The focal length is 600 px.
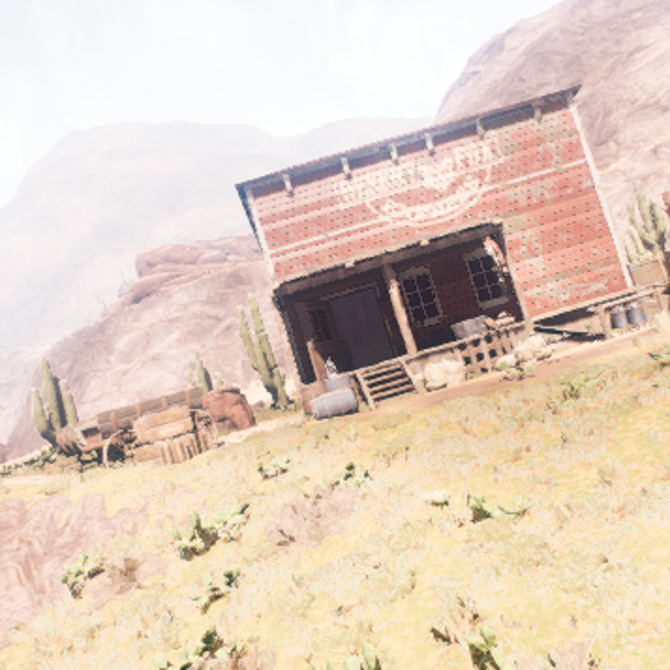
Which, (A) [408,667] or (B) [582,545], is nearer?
(A) [408,667]

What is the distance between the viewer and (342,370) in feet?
55.1

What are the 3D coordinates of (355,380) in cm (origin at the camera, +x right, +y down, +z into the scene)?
(52, 122, 1582)

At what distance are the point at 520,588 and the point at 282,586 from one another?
3.02 metres

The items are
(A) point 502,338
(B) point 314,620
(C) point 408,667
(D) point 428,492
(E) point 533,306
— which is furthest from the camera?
(E) point 533,306

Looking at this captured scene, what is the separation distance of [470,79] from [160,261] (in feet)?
123

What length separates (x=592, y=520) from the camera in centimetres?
625

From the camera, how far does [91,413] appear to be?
48.9 m

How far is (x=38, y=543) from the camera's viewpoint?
1024 cm

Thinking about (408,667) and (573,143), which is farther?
(573,143)

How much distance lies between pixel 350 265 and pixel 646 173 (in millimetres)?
25361

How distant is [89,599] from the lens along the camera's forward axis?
28.9 ft

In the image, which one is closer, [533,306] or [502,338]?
[502,338]

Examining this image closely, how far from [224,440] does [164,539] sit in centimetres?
771

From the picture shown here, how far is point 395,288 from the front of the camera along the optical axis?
15803 mm

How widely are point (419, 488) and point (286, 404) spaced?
1604 centimetres

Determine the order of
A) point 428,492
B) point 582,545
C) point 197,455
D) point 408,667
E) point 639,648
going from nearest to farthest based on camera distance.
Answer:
point 639,648, point 408,667, point 582,545, point 428,492, point 197,455

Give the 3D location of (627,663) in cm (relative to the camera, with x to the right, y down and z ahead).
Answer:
(213, 241, 439)

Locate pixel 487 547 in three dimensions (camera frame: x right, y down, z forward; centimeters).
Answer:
(163, 229, 645)

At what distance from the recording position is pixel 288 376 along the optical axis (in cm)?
4187

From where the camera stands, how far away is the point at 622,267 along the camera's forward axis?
18.0 metres

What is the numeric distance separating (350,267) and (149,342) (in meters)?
38.6

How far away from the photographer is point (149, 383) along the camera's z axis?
47200 mm
